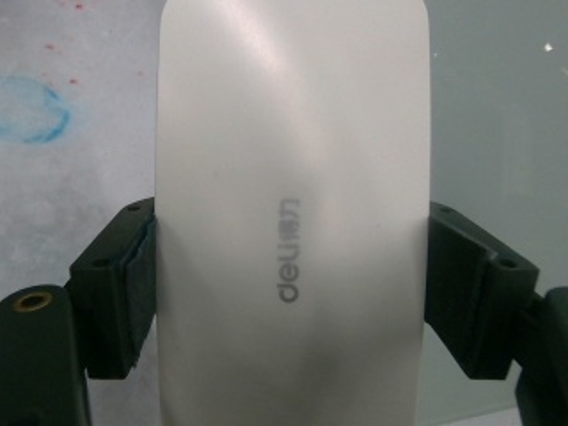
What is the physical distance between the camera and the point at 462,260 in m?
0.081

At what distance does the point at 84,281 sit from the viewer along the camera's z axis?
6.5 centimetres

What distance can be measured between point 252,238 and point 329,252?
1.7 cm

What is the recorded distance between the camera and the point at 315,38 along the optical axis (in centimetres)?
8.6

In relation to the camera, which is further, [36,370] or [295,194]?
[295,194]

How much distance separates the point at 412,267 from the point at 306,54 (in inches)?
2.09

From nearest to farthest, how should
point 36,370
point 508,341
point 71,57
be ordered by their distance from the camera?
point 36,370 → point 508,341 → point 71,57

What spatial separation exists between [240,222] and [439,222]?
0.144 ft

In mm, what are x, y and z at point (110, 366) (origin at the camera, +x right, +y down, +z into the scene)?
(-32, 28, 69)

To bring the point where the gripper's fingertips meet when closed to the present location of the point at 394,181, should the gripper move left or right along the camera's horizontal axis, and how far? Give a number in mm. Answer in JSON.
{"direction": "right", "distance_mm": 25}

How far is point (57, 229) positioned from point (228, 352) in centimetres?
13.0

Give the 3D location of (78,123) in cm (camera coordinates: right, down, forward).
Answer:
(-11.4, -5.0, 20.5)

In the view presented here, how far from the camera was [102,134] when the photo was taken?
0.208 metres

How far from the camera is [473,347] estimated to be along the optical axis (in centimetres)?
7.8

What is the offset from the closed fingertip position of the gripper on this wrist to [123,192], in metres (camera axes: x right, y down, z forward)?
(-0.084, -0.017, 0.084)

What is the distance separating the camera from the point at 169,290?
87 millimetres

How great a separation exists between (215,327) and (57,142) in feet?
0.532

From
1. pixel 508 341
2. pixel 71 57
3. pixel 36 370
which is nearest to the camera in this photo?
pixel 36 370

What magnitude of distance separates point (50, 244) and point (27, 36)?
13.7 centimetres

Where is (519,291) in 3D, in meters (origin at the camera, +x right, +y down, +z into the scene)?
(0.042, 0.014, 0.073)

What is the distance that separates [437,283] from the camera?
88 mm

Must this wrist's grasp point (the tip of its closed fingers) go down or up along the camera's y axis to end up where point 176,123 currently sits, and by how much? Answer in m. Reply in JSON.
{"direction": "up", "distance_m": 0.026}

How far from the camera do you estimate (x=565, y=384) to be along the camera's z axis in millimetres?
57

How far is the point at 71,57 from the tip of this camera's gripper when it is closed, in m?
0.198

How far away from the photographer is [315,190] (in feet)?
0.280

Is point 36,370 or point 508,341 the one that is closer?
point 36,370
